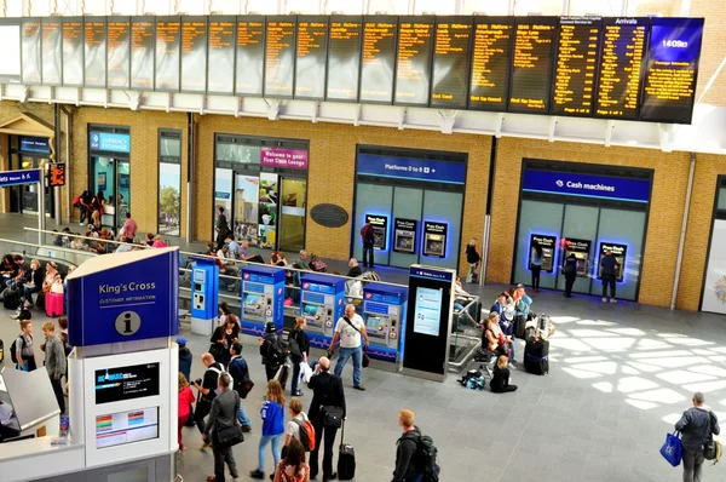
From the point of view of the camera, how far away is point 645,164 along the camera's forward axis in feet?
65.9

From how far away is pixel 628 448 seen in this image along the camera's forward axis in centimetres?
1146

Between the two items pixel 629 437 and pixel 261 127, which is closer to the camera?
pixel 629 437

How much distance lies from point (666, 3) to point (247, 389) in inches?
585

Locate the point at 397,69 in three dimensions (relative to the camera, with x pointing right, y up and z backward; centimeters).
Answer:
(89, 443, -1922)

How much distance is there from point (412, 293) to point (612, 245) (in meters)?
9.10

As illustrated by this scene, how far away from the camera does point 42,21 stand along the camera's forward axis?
79.2 feet

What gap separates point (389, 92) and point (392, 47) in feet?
3.73

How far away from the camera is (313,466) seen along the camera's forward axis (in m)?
9.98

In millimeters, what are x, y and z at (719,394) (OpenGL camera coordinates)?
(6827, -2933, -14234)

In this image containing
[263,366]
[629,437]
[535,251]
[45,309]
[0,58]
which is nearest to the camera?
[629,437]

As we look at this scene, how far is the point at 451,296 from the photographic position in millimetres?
13656

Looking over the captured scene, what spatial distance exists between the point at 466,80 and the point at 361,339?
8.14 m

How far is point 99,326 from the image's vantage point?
752 cm

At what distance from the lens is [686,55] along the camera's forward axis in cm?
1647

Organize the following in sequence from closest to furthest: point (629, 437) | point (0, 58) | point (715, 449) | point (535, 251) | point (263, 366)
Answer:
1. point (715, 449)
2. point (629, 437)
3. point (263, 366)
4. point (535, 251)
5. point (0, 58)

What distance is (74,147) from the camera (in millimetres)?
28031

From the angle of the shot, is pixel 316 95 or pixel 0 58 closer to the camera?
pixel 316 95

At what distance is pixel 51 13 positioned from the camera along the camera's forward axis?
2631cm

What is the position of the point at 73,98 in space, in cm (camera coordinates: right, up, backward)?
(-978, 480, -2508)

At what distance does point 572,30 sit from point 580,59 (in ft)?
2.28

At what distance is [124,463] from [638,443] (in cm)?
787

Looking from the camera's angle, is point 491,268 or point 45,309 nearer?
point 45,309
